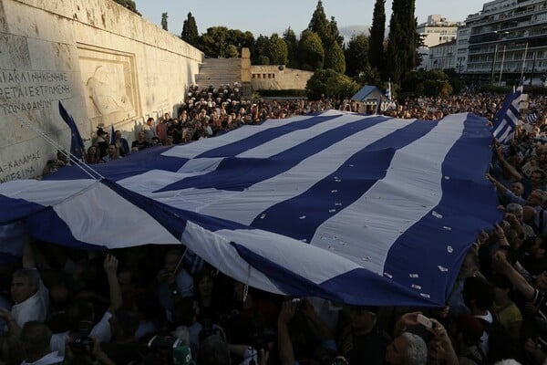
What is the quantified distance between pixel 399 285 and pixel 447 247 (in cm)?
67

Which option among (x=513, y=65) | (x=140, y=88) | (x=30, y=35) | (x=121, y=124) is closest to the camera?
(x=30, y=35)

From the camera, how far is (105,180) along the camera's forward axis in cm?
254

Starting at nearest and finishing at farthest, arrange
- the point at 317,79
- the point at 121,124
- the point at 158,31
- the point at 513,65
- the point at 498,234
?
the point at 498,234 < the point at 121,124 < the point at 158,31 < the point at 317,79 < the point at 513,65

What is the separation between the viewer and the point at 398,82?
29.3 metres

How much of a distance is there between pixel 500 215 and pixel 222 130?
691 cm

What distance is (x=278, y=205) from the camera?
295cm

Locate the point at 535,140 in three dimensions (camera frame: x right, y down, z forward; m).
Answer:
(4.80, -0.76, 7.28)

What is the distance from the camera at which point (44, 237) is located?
2.58 metres

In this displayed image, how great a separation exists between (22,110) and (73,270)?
287cm

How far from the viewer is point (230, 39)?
4159 cm

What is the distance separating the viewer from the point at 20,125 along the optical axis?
4832 millimetres

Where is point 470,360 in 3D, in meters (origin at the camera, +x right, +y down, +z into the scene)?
(0.99, 0.89, 1.99)

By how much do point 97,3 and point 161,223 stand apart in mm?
6863

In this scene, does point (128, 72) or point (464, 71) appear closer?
point (128, 72)

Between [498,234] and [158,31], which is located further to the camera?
[158,31]

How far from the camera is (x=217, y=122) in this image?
9.95 meters

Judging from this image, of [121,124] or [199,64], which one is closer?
[121,124]

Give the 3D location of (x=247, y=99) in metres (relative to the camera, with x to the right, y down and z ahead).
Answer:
(-1.38, -4.44, 21.16)

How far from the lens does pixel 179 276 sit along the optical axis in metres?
2.68

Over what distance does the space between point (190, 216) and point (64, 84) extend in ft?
15.6

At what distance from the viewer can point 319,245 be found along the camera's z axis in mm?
2406

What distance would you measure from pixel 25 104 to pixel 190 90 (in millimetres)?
14747
